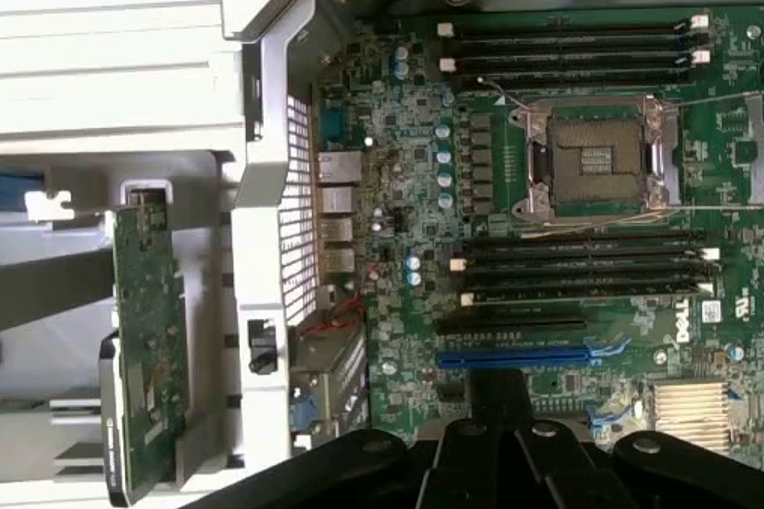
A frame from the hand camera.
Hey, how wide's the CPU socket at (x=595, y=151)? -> roughly 8.4 cm
